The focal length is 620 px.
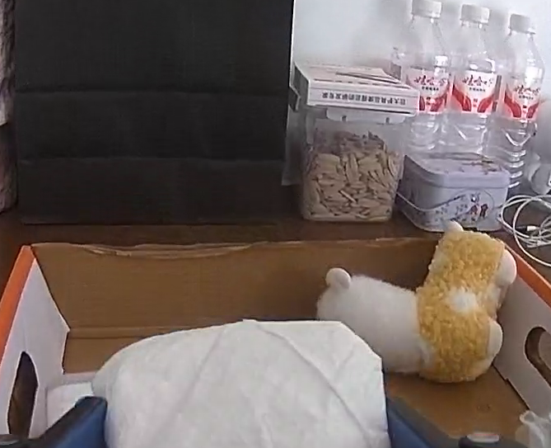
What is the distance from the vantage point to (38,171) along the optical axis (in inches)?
21.76

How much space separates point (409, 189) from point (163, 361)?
0.53m

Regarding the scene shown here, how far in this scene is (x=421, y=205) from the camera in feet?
2.01

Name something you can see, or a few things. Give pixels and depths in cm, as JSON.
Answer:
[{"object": "black paper bag", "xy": [157, 45], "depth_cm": 52.8}, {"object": "soft white tissue pack", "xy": [250, 443], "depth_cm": 12.1}, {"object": "seed jar", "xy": [349, 161], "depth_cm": 59.0}, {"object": "yellow-and-white plush toy", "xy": [448, 318], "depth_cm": 35.8}, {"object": "open cardboard box", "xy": [166, 268], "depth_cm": 39.3}, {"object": "tin", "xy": [450, 191], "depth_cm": 60.2}]

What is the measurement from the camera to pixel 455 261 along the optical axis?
1.263ft

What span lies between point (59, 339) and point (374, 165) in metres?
0.35

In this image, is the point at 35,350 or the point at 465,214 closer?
the point at 35,350

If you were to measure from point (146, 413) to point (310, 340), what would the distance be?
0.137 feet

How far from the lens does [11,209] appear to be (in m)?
0.59

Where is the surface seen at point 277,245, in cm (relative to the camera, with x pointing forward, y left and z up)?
(40.1, -0.2, -1.4)

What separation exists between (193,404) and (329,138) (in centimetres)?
47.5

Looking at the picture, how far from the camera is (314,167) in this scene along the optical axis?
588mm

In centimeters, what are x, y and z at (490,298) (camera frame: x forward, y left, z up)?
(37.4, -13.7, -4.6)

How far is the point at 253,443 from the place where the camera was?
12.1 centimetres

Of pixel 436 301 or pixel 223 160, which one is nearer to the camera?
pixel 436 301

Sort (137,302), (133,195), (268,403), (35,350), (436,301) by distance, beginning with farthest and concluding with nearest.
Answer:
(133,195) → (137,302) → (436,301) → (35,350) → (268,403)

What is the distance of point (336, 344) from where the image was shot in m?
0.14

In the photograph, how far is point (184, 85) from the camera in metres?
0.54
